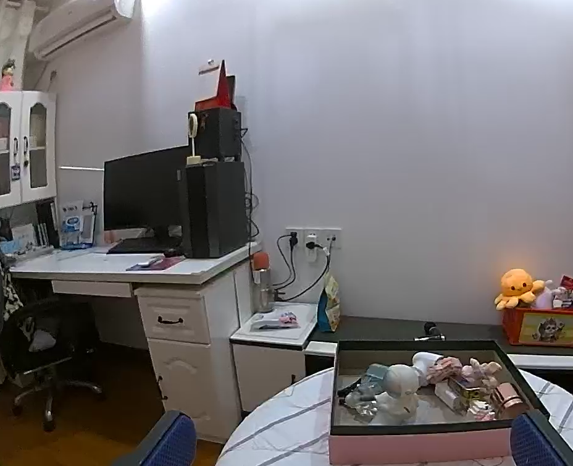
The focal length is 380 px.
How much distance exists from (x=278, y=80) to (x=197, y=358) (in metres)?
1.21

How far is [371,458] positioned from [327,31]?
1.65m

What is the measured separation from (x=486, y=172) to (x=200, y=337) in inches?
50.78

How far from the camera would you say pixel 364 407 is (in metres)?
0.49

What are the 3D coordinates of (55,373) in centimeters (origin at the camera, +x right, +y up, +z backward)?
(-126.9, -66.1, -165.9)

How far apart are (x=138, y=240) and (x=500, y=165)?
5.686 feet

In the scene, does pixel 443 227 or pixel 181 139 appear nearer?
pixel 443 227

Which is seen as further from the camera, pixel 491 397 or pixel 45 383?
pixel 45 383

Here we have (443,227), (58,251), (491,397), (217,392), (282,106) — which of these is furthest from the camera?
(58,251)

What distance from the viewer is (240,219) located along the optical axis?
1.63 m

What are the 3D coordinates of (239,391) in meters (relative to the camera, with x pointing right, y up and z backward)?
(-0.212, -0.645, -1.477)

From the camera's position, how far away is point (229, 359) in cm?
142.8

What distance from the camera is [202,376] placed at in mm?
1336

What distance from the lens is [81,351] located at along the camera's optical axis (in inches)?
64.93

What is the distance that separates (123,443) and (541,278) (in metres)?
1.98

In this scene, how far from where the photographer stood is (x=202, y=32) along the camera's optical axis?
67.84 inches

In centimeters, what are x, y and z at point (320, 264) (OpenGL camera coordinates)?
(15.1, -14.0, -167.1)

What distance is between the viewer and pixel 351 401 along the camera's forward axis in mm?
497

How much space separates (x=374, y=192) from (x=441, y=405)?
117.5 centimetres

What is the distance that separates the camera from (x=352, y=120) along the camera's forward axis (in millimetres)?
1554

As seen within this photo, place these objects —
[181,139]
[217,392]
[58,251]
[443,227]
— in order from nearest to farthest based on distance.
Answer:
[217,392] < [443,227] < [181,139] < [58,251]

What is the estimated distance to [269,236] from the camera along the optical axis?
1.75 m
